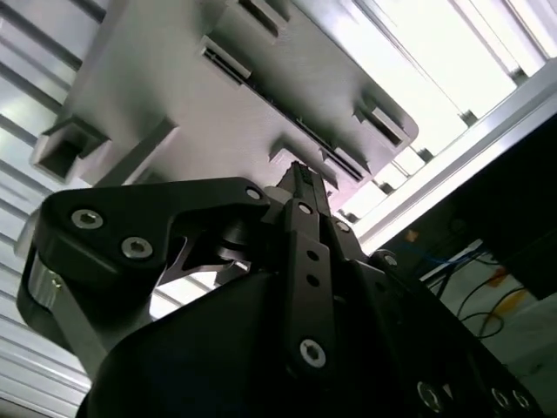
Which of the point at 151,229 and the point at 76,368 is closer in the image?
the point at 151,229

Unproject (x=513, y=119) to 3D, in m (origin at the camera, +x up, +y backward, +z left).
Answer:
(0.064, -0.252, -0.174)

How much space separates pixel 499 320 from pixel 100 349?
5.425 ft

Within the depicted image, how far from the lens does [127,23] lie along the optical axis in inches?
8.79

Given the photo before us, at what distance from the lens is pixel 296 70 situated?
0.234 m

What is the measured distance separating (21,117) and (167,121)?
0.119 m

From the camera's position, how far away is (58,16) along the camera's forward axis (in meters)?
0.228

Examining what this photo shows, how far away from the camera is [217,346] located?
6.6cm

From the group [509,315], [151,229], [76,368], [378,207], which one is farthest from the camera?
[509,315]

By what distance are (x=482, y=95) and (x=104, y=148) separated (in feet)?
0.927

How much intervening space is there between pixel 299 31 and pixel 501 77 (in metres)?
0.144

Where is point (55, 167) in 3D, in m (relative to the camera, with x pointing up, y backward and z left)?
(0.027, -0.243, 0.158)

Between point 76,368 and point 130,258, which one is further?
point 76,368

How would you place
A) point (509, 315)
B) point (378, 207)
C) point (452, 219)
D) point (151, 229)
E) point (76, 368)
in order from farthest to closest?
point (509, 315) → point (452, 219) → point (76, 368) → point (378, 207) → point (151, 229)

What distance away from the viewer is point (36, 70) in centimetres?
24.7

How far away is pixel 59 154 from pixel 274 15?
0.180 metres

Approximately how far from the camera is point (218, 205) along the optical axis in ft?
0.340

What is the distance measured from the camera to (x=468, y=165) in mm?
271

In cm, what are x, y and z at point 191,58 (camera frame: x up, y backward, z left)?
(10.0, -23.3, 5.8)

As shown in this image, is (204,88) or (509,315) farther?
(509,315)

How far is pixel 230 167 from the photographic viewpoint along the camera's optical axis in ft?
0.896

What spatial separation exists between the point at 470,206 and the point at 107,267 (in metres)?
1.261

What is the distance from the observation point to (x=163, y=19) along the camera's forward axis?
8.70 inches
